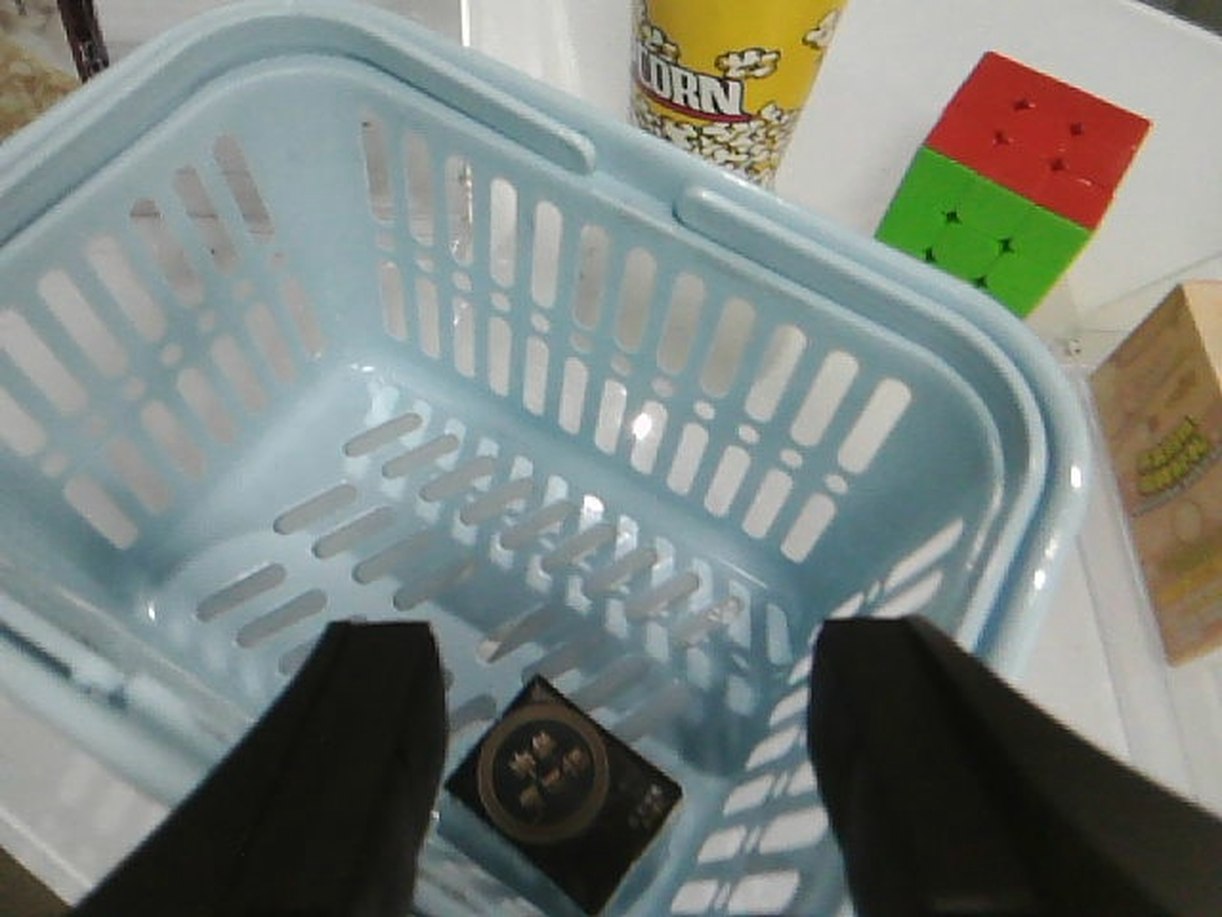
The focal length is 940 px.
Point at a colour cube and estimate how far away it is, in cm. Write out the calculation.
Position in the image: (1007, 190)
Edge pixels: (931, 134), (1097, 225)
Apparent size = sqrt((1097 - 931)**2 + (225 - 134)**2) = 189 px
True size ~ 8.5 cm
Depth = focal length * true size / apparent size = 940 * 8.5 / 189 = 42.3 cm
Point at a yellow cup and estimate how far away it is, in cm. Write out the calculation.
Position in the image: (722, 67)
Edge pixels: (632, 92), (808, 92)
Apparent size = 808 - 632 = 176 px
True size ~ 8.8 cm
Depth = focal length * true size / apparent size = 940 * 8.8 / 176 = 47.0 cm
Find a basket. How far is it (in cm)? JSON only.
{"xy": [379, 335], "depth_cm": 44.9}
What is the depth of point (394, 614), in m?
0.402
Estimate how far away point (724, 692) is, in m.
0.396
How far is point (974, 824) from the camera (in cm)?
7.9
